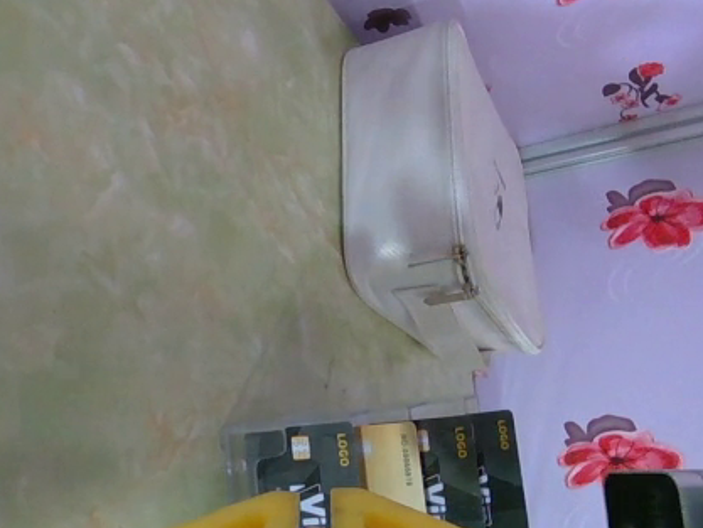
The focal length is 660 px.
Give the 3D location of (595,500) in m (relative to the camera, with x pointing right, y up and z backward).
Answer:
(0.263, -0.255, -0.727)

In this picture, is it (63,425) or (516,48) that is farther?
(516,48)

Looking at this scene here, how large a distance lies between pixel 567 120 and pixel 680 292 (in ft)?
0.758

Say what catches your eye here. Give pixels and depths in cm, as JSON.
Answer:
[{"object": "credit cards", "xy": [393, 463], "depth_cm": 32.4}, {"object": "white case", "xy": [437, 210], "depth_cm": 45.2}]

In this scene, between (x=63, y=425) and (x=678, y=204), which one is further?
(x=678, y=204)

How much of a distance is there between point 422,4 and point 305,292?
31.2 cm

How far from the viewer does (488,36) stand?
638 millimetres

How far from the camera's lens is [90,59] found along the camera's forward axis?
0.884 ft

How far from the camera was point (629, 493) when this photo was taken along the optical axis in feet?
0.718

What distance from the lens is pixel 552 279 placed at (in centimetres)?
81.4

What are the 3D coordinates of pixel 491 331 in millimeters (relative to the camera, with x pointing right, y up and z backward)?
(111, -54, -536)

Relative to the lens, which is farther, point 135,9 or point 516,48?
point 516,48

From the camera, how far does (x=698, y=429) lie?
0.709m

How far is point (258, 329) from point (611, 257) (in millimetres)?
563

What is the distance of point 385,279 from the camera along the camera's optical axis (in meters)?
0.470

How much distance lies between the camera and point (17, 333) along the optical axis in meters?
0.214

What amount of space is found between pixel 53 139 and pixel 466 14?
45.6cm

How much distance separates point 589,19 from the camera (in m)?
0.628
